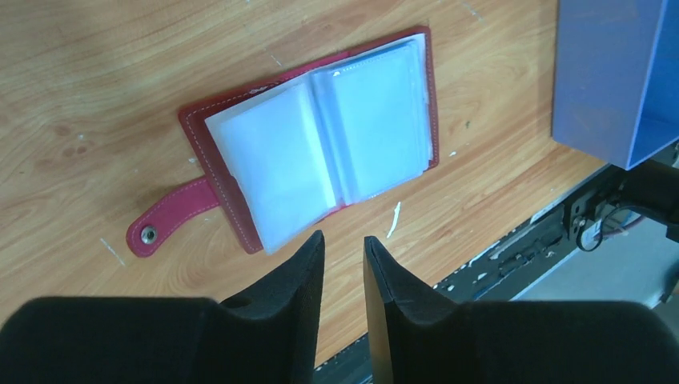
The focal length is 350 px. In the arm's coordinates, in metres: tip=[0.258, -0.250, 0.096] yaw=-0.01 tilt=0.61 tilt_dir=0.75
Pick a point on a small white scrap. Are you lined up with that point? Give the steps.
Small white scrap: at (394, 220)
Spot straight below the gripper: (289, 173)
Gap right in the picture: about 0.090 m
Gap up in the picture: about -0.063 m
Picture right, in the arm's axes = (cos(yaw), sin(yaw)) = (cos(-0.01), sin(-0.01)) = (1.000, -0.010)
Picture up, in the arm's axes = (-sin(yaw), cos(yaw)) = (0.010, 1.000)
Move = gap right * picture right + gap up * picture up = 0.090 * (1.000, -0.010) + (-0.063) * (0.010, 1.000) = (0.089, -0.064) m
Goal = tip + move = (0.258, -0.250) + (0.089, -0.064) = (0.347, -0.314) m
Distance to move = sqrt(0.089^2 + (-0.064)^2) = 0.110 m
Lined up (within 0.02 m)? 0.110 >= 0.02, so no
